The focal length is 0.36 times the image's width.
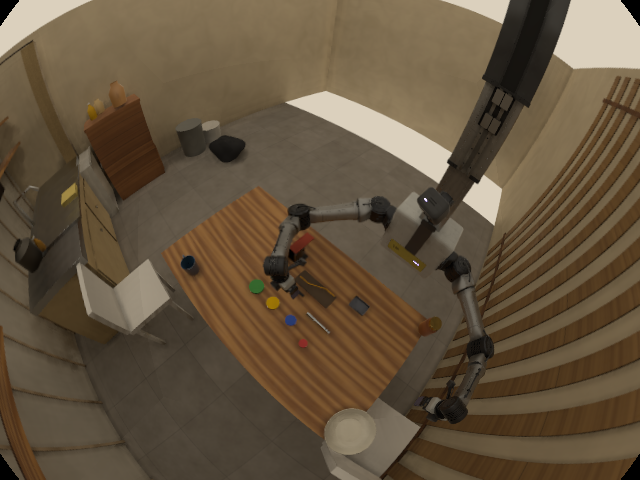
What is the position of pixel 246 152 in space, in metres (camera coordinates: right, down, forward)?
(-1.010, -1.202, 2.923)

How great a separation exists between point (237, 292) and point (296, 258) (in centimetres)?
34.6

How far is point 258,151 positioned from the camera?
2951 mm

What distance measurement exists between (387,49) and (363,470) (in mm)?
5268

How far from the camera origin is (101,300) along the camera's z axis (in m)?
0.916

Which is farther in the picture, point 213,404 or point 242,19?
point 242,19

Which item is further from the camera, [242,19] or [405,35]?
[405,35]

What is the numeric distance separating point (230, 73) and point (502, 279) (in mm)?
4296

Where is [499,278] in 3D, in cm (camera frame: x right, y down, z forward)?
(157.5, 33.8, 159.0)

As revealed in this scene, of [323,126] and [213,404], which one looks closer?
[213,404]

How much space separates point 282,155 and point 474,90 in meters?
3.259

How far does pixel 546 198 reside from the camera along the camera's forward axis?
1.351 metres

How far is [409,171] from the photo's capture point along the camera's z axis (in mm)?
3026

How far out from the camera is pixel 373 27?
2.897m

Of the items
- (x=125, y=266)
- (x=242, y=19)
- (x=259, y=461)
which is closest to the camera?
(x=259, y=461)

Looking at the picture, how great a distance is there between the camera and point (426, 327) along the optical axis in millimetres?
969

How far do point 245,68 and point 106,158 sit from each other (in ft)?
8.117

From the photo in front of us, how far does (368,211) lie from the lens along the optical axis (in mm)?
1021

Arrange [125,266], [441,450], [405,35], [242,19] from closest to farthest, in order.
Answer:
1. [441,450]
2. [125,266]
3. [242,19]
4. [405,35]

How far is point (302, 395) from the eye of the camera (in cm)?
83.6

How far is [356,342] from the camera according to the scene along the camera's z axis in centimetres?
99.5

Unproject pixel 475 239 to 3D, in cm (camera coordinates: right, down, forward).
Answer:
(193.2, -0.6, 243.5)

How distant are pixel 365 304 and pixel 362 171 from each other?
2180mm
